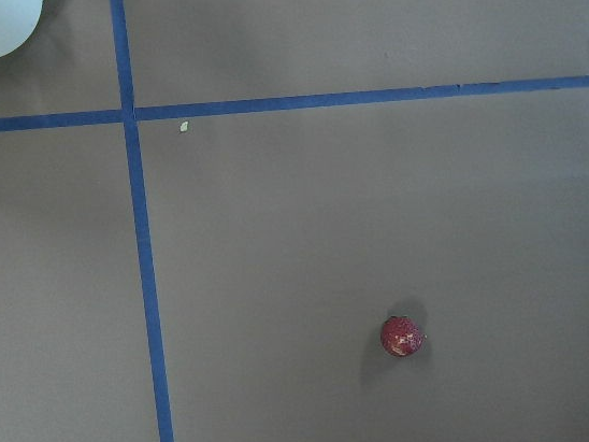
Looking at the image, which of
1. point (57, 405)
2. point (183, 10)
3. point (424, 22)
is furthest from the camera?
point (424, 22)

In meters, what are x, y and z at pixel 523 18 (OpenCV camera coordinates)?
(0.196, -0.172, 0.432)

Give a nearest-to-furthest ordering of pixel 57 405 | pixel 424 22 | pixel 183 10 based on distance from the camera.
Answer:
pixel 57 405
pixel 183 10
pixel 424 22

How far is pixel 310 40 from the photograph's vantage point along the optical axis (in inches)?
15.60

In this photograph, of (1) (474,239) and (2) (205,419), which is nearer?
(2) (205,419)

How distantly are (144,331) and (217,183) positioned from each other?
12.3 cm

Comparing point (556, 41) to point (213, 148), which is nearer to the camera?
point (213, 148)

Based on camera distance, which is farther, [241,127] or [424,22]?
[424,22]

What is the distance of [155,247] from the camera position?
370 millimetres

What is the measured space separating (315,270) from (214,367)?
0.350 ft

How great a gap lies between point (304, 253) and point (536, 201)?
0.206 metres

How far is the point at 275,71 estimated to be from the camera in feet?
1.281

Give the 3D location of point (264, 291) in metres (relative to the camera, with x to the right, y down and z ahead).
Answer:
(-0.023, 0.055, 0.385)

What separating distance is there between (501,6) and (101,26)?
1.068 feet

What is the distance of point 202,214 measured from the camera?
0.377m

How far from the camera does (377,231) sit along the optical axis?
40.3 centimetres

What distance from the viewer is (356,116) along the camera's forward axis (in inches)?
15.82

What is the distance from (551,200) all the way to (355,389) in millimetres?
232

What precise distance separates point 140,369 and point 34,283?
0.098 m

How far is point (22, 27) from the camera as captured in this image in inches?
10.88

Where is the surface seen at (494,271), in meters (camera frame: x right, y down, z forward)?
(0.167, 0.042, 0.421)

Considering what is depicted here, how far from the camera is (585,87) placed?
442mm

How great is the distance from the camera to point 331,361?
1.290 feet
